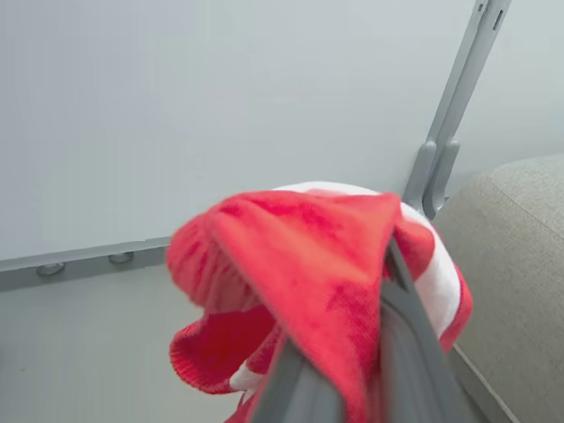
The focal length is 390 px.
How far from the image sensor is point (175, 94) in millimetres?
534

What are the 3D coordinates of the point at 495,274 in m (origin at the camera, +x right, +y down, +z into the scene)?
(0.258, 0.076, 0.433)

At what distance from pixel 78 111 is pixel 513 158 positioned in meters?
0.913

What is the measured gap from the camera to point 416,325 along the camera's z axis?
7.0 centimetres

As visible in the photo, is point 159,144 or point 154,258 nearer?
point 159,144

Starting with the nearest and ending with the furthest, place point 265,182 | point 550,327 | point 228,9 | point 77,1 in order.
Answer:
point 550,327, point 77,1, point 228,9, point 265,182

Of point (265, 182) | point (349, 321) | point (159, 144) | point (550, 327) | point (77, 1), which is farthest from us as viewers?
point (265, 182)

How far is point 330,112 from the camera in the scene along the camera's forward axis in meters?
0.632

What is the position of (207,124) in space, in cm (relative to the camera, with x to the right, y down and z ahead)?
(-10.1, -12.5, 57.5)

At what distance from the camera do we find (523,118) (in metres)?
0.821

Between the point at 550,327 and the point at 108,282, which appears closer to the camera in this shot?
the point at 550,327

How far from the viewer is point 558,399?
14.55 inches

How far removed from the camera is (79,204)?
583mm

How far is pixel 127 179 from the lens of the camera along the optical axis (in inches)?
23.07

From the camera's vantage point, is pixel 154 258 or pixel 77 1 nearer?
pixel 77 1

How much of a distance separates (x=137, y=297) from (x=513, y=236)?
0.566 metres

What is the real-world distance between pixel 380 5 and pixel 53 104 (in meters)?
0.446

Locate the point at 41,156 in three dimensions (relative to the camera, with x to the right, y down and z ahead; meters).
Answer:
(-0.291, -0.069, 0.526)

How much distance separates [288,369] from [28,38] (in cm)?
50.7

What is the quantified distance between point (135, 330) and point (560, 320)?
0.570m

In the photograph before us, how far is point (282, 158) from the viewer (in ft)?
2.152

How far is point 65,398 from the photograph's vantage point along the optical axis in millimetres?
532

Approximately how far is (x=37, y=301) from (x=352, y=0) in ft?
2.103
